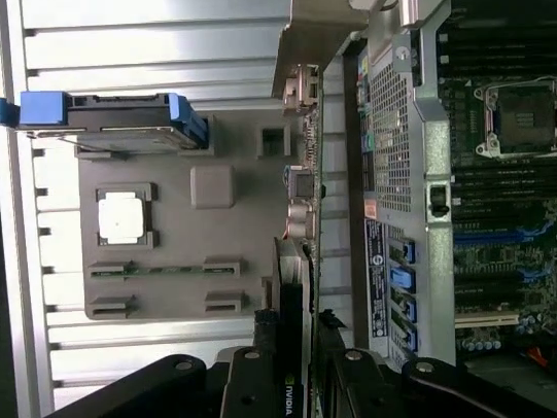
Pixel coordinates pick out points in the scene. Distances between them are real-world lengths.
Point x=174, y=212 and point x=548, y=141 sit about 38.2 centimetres from each other.
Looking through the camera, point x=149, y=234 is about 39.9 centimetres away.
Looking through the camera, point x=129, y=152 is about 39.4 centimetres away.
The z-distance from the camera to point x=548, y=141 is 40.2 centimetres.
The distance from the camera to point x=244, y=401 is 8.6 centimetres.
